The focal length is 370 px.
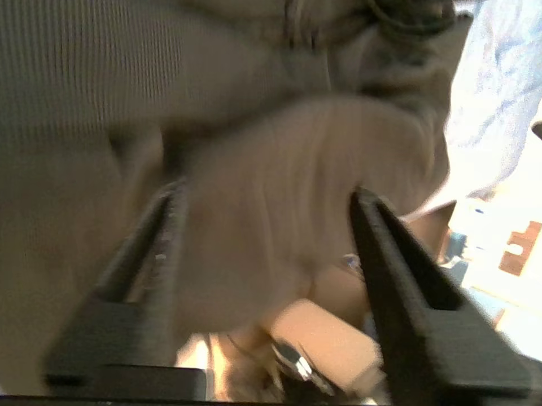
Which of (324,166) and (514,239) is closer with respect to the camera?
(324,166)

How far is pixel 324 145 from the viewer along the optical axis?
0.931ft

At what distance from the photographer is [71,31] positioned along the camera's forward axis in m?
0.136

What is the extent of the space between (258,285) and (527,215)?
1620 millimetres

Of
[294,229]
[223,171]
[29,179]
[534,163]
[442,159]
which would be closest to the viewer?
[29,179]

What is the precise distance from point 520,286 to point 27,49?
6.197 feet

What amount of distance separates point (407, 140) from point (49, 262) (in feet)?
1.028

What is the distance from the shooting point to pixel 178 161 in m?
0.183

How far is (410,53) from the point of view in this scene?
0.367 meters

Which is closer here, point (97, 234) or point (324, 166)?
point (97, 234)

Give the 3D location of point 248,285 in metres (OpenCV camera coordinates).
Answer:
(-0.017, 0.056, 0.252)

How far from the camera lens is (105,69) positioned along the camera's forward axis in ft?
0.487

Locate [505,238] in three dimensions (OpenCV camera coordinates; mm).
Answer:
(962, 145, 1598)

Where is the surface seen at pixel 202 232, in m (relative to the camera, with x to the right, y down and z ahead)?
(-0.040, 0.016, 0.207)

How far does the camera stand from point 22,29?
12.3 cm

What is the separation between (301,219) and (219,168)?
10.2 cm

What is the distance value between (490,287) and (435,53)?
1548 millimetres

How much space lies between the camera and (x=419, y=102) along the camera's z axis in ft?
1.255

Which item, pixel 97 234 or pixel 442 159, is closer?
pixel 97 234

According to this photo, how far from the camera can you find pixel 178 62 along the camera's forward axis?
17.8 centimetres

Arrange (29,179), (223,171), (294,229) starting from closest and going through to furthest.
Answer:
(29,179)
(223,171)
(294,229)

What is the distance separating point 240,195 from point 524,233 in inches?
66.60

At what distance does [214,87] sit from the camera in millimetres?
200
